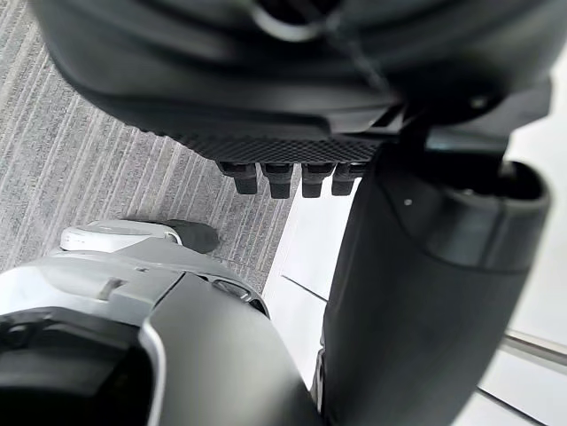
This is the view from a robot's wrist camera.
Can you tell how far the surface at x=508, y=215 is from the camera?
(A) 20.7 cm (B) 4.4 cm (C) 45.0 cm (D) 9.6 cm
(B) 4.4 cm

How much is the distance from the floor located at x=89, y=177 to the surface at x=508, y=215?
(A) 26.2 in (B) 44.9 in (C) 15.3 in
(A) 26.2 in

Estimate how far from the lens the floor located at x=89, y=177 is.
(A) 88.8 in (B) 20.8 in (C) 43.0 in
(B) 20.8 in

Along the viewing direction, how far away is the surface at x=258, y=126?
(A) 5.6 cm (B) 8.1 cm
(A) 5.6 cm

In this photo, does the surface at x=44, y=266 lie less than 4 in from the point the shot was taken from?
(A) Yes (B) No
(B) No

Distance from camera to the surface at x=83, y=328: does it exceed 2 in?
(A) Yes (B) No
(A) Yes

